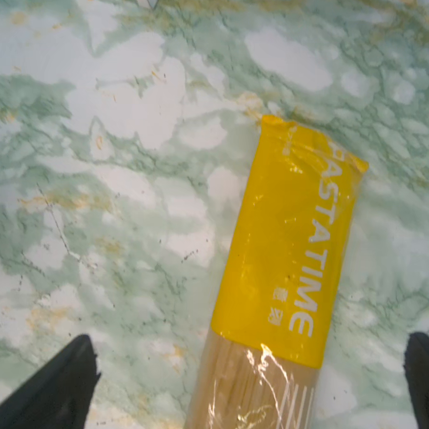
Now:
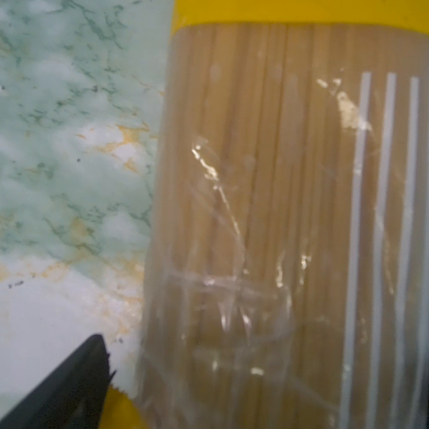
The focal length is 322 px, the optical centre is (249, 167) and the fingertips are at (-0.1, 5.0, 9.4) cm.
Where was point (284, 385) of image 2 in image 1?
out of view
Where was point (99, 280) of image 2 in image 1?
out of view
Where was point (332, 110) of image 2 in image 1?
[272, 398]
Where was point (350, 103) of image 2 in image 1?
[279, 394]
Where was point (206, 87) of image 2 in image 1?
[225, 369]
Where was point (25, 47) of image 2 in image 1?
[130, 286]
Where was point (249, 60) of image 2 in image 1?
[245, 361]
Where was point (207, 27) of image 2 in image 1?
[229, 340]
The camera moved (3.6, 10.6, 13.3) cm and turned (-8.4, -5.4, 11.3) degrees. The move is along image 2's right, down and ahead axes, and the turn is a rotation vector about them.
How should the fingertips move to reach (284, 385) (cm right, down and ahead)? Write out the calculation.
Same point in image 1: out of view, so can't triangulate
Depth by eye: about 6.8 cm
Right of the camera: about 0.7 cm
Down from the camera: about 4.4 cm
Offset = (right, down, depth) - fingertips = (0.7, 4.4, 6.8) - (-0.1, 5.0, 9.4) = (0.8, -0.6, -2.6) cm
Between the fingers? maybe
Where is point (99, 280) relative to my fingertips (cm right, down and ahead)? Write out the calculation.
Same point in image 1: out of view, so can't triangulate
Depth by eye: about 11.3 cm
Right of the camera: about -5.3 cm
Down from the camera: about 3.8 cm
Offset = (right, down, depth) - fingertips = (-5.3, 3.8, 11.3) - (-0.1, 5.0, 9.4) = (-5.2, -1.2, 1.9) cm
Between the fingers? no
